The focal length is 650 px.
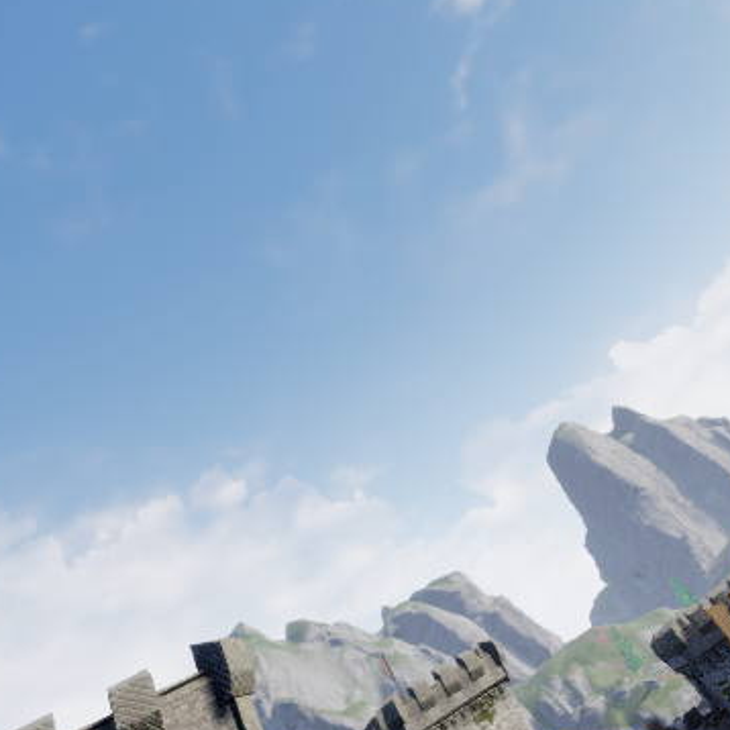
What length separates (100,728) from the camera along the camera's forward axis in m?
23.3

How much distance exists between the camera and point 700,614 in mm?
62112

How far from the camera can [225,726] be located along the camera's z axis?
24.2 m

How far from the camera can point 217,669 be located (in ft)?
81.5

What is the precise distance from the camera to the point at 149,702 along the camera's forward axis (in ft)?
77.4

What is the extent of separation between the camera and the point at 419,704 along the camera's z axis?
188ft

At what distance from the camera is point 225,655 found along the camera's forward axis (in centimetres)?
2486

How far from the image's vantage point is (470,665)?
5978 centimetres
